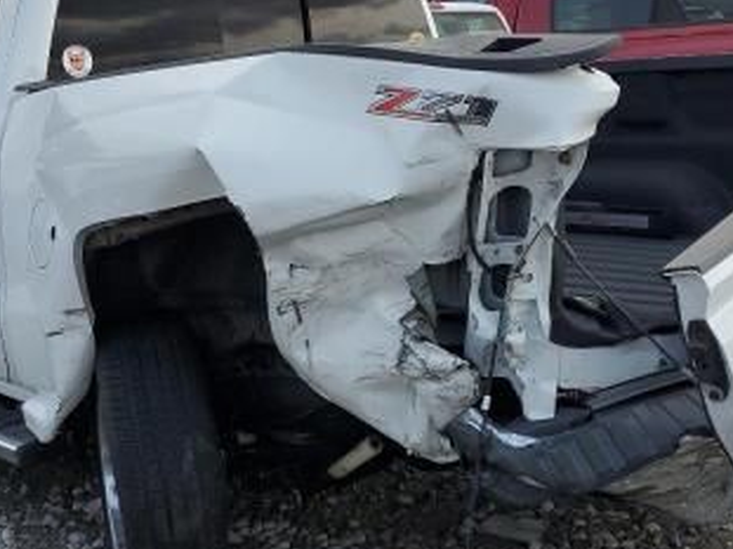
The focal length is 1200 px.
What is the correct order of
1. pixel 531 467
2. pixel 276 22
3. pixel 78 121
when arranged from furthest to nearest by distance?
pixel 276 22
pixel 78 121
pixel 531 467

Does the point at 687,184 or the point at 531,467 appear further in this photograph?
the point at 687,184

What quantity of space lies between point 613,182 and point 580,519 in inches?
56.6

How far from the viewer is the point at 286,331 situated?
3029 millimetres

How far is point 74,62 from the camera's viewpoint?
3750mm

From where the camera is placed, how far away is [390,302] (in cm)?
297

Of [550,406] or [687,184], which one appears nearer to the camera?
[550,406]

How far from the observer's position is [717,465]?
271 cm

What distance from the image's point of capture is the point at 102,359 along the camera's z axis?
357 centimetres

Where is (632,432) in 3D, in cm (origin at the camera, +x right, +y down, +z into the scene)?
(61, 36, 276)

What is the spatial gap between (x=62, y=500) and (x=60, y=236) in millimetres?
1464

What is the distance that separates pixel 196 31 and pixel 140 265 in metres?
0.89

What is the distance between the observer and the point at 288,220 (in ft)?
9.56

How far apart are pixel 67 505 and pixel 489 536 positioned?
162 cm

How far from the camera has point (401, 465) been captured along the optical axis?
443 centimetres

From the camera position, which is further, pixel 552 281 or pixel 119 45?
pixel 119 45

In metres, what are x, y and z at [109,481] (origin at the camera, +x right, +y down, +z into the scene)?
(-0.77, 0.62, 3.56)

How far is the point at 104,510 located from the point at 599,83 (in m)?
1.95

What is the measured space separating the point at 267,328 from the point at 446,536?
39.6 inches

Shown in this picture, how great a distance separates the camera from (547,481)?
275 cm

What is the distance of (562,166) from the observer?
2.88 m

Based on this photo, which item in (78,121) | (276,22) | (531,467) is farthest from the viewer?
(276,22)

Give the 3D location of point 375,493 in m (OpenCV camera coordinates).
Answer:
(0.03, 0.80, 4.35)
